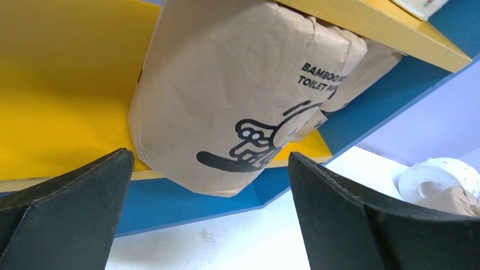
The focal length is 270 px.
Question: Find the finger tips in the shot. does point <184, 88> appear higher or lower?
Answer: higher

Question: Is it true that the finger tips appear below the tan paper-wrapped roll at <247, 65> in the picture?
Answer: yes

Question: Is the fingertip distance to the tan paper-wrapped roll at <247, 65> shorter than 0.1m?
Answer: yes

